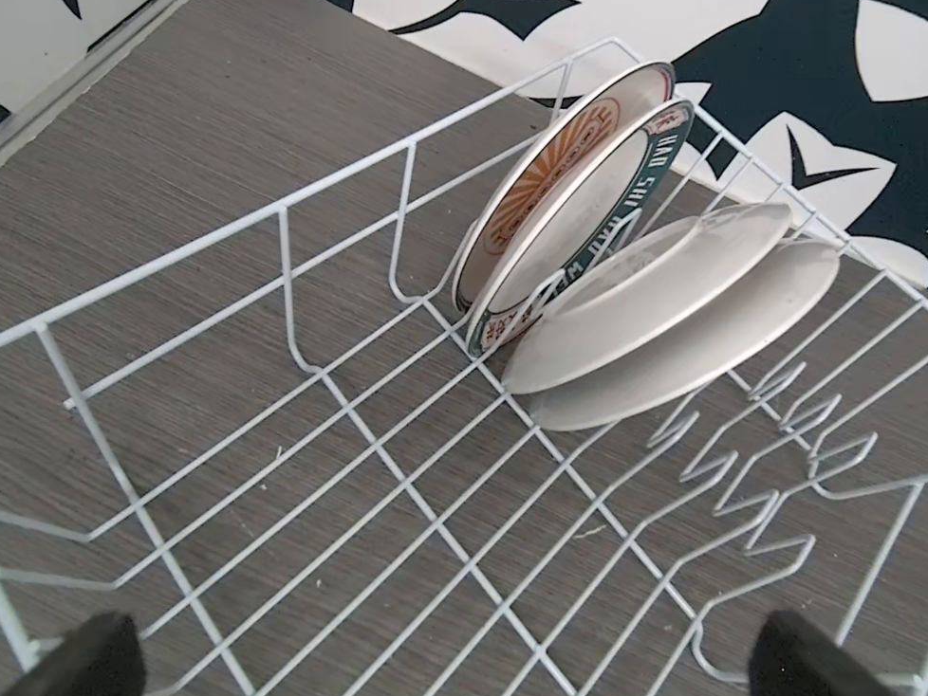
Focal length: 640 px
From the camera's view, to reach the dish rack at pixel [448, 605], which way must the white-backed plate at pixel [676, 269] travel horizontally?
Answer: Left
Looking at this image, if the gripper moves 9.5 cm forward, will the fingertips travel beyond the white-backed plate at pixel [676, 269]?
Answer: No
